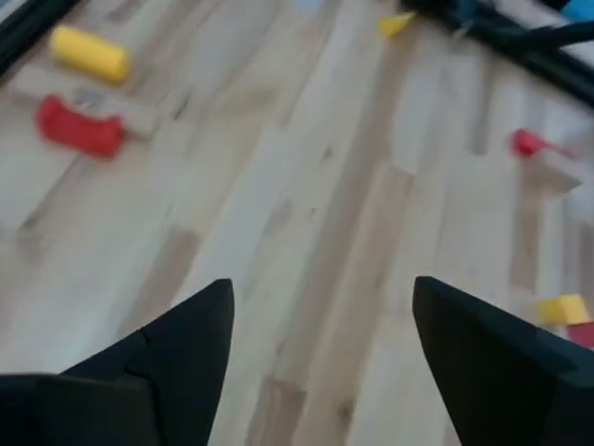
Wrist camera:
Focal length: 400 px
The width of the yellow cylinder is 3.3 cm.
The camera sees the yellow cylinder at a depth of 36.0 cm.
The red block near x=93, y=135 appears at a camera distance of 34.2 cm.
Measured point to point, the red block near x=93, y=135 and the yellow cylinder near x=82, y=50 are 8.6 cm apart.
